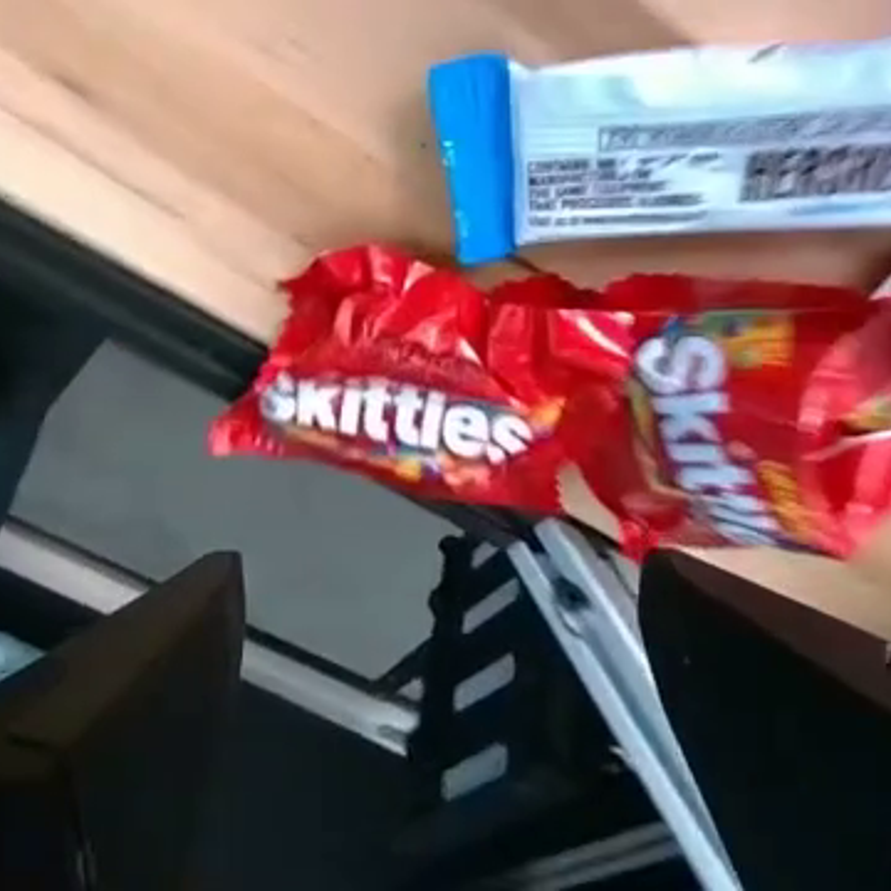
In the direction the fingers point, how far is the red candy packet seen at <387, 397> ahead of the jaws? 5.4 cm.
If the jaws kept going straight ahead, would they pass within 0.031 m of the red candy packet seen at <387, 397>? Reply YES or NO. YES.
